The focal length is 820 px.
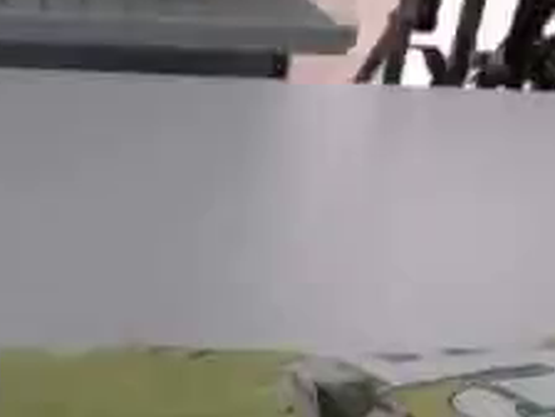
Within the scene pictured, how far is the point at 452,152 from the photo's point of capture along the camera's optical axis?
58.6 cm

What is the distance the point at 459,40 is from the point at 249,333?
104.8cm

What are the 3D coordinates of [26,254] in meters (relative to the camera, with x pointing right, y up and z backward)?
(-0.118, -0.022, -0.373)

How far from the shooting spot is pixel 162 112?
0.577 m

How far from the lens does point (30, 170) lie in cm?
45.9

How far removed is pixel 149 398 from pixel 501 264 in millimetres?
222

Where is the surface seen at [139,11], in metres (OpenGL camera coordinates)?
(-0.184, 0.265, -1.086)

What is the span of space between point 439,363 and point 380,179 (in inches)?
7.79

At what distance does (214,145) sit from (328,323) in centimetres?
20.1

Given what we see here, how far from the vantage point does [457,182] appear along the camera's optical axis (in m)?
0.542

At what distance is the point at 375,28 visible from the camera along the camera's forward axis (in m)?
1.544

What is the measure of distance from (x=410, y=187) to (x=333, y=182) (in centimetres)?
4.6

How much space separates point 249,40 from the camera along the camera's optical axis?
43.13 inches

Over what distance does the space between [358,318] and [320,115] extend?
10.51 inches

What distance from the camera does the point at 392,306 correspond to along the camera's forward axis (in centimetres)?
39.2

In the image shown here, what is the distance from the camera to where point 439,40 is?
146.2cm

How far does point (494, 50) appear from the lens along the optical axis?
1302 mm

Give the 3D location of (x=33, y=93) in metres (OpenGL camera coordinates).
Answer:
(-0.177, 0.084, -0.576)
